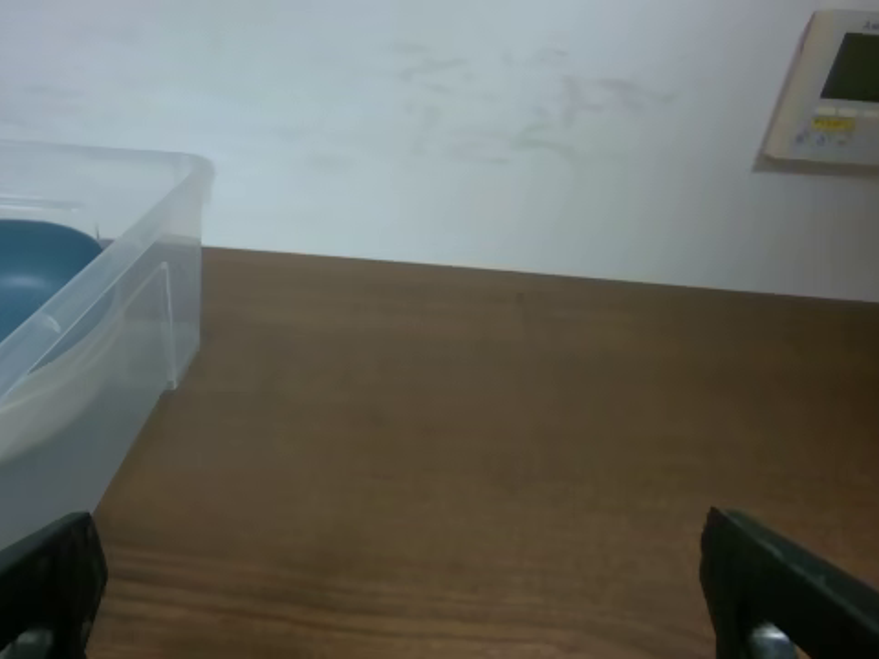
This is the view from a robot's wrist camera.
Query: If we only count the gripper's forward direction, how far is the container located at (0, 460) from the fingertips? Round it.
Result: around 10 cm
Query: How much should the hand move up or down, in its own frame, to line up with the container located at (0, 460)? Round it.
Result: down: 6 cm
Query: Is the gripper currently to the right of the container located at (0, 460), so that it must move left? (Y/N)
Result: Y
